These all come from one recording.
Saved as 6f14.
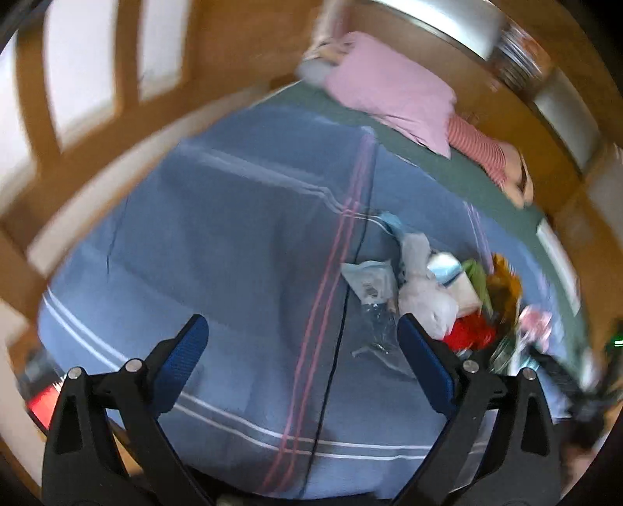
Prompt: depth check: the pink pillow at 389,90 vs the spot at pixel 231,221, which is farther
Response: I think the pink pillow at 389,90.

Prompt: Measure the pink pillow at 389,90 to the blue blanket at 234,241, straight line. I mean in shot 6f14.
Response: Looks like 73.4 cm.

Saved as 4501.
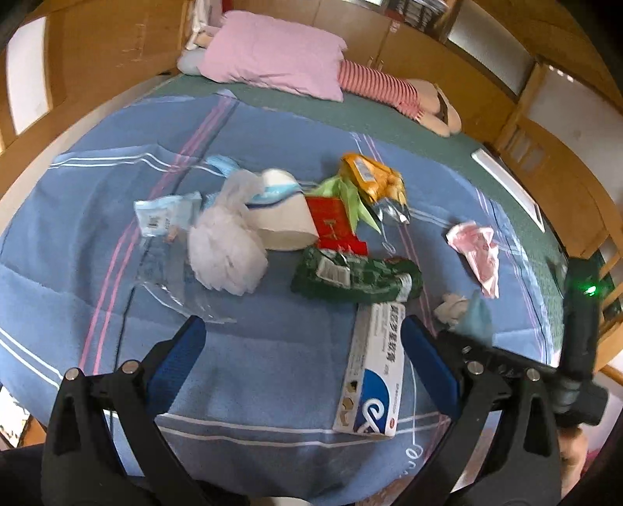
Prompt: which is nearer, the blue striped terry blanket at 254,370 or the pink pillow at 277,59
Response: The blue striped terry blanket is nearer.

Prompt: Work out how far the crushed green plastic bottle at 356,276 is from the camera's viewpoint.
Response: The depth is 21.1 cm.

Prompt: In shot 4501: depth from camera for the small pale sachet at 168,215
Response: Its depth is about 21.9 cm.

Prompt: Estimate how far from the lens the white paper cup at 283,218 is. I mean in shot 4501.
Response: Roughly 23.7 cm.

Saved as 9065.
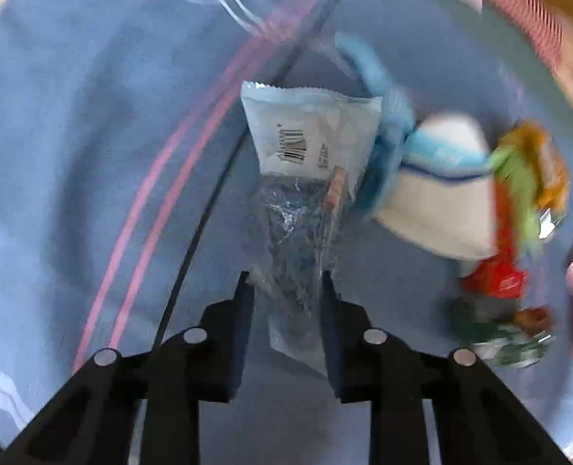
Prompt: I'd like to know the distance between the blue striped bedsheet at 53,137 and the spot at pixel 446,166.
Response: 25.0 cm or so.

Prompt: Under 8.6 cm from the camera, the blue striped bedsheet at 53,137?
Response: no

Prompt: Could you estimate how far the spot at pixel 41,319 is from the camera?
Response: The spot at pixel 41,319 sits about 11.0 cm away.

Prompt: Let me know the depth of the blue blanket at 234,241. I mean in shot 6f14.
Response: Close to 27.6 cm.

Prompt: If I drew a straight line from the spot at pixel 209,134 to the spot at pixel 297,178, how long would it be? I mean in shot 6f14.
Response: Approximately 20.5 cm.

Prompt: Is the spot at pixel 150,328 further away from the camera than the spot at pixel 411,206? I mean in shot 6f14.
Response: no

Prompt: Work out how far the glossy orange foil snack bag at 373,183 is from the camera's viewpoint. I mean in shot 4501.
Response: About 27.9 cm.

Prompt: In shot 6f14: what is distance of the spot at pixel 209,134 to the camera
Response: Depth: 39.8 cm.

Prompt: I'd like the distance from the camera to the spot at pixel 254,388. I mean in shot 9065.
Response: Roughly 13.8 cm from the viewpoint.

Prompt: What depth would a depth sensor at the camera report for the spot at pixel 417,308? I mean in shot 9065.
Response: Somewhere near 17.8 cm.

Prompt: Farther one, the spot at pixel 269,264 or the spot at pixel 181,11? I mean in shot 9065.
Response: I'd go with the spot at pixel 181,11.

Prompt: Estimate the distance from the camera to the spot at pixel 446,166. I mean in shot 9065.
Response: That's 17.4 cm.

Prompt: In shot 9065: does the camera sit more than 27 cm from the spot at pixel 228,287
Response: no

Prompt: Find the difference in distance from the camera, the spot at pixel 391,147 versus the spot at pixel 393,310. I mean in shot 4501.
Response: The spot at pixel 391,147 is farther by 30.8 cm.

